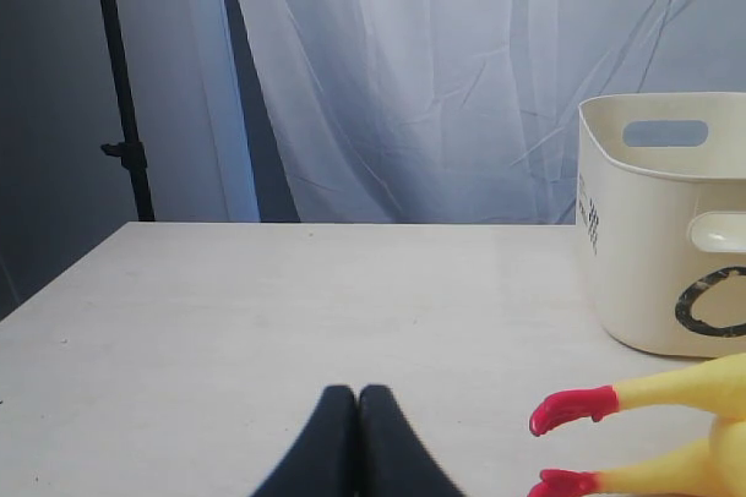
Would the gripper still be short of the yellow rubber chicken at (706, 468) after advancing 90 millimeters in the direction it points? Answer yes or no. Yes
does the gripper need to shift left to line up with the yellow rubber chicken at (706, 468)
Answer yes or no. No
